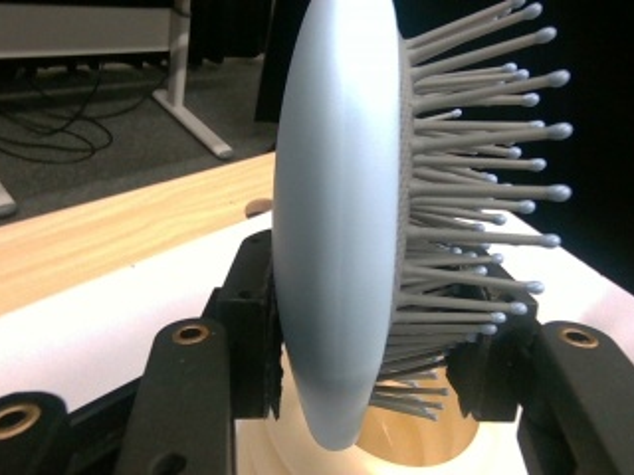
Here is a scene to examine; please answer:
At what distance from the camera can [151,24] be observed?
4.879ft

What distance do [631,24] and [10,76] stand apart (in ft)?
6.079

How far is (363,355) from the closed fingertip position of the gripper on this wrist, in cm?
4.9

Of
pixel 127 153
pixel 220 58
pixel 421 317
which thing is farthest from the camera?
pixel 220 58

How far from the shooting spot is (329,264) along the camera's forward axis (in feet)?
0.198

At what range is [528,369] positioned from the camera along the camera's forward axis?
0.075m

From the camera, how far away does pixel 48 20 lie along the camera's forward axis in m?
1.267

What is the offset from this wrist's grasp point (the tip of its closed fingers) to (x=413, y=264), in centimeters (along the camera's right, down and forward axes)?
(0.8, -0.2, -3.2)

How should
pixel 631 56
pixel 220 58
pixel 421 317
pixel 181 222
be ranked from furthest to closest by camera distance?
pixel 220 58 > pixel 631 56 > pixel 181 222 > pixel 421 317

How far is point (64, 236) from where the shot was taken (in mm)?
331

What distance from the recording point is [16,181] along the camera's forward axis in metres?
1.237

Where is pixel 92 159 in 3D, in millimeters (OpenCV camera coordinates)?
(-731, -254, 1394)

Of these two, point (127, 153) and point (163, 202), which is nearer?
point (163, 202)

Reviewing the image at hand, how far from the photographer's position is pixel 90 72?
69.54 inches

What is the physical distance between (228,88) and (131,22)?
1.973 ft

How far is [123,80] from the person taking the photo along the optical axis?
5.901ft

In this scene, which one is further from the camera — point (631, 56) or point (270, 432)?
point (631, 56)

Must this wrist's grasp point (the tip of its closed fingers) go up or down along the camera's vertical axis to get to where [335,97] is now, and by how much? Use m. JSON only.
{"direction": "up", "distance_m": 0.026}

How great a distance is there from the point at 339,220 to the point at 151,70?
7.018 feet

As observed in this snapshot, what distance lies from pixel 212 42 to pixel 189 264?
1.974 metres

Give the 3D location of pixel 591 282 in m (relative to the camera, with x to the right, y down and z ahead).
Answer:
(0.283, 0.046, 0.440)

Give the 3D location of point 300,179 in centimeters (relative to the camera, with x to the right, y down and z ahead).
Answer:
(-0.2, -0.8, 6.0)

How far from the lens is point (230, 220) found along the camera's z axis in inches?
15.65

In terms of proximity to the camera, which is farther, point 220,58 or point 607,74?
point 220,58

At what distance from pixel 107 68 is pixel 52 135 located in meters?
0.560

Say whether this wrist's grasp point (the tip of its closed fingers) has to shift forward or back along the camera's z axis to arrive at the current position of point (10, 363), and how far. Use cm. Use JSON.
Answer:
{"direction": "forward", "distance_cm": 11.8}

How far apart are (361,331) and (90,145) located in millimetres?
1609
